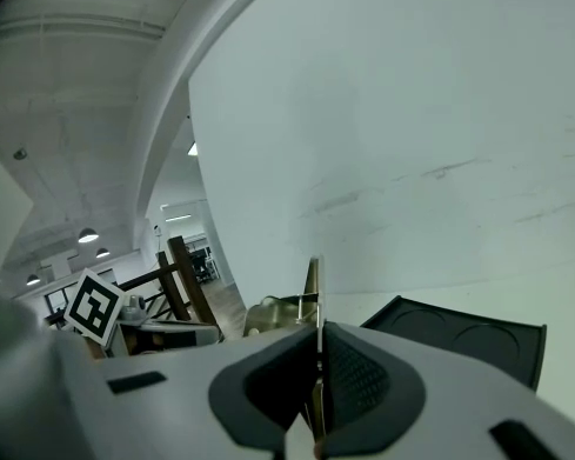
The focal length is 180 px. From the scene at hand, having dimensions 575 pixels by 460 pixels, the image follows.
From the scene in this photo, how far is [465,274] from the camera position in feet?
0.944

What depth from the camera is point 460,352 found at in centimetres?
12.0

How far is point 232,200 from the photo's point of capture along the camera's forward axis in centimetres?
81.3

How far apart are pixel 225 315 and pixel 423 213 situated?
3.157 m

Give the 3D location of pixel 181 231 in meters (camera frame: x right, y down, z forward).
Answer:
(-2.799, 0.015, 4.522)

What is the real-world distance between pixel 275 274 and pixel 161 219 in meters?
4.501

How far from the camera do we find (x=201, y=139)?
2.987 ft

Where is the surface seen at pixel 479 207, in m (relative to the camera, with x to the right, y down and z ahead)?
(0.408, -0.055, 0.249)

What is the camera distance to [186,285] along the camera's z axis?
1869mm

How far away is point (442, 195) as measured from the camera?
30.1 cm

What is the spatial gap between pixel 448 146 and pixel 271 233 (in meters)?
0.615

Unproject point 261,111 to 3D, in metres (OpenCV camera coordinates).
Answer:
(-0.108, -0.430, 0.593)

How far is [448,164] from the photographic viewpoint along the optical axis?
0.279 metres

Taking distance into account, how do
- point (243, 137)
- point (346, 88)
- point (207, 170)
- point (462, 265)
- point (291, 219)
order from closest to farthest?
point (462, 265)
point (346, 88)
point (291, 219)
point (243, 137)
point (207, 170)

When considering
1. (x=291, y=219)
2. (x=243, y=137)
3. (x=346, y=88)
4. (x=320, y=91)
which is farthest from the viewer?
(x=243, y=137)

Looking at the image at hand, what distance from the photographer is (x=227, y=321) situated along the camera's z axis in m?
2.516

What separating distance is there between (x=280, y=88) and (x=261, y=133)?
16.8cm

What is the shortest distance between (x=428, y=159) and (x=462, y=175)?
0.086 meters

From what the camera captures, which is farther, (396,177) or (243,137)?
(243,137)

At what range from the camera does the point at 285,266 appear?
0.679 meters

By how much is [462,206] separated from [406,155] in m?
0.176

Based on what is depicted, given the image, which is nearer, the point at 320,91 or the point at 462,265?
the point at 462,265

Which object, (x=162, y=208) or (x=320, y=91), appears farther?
(x=162, y=208)
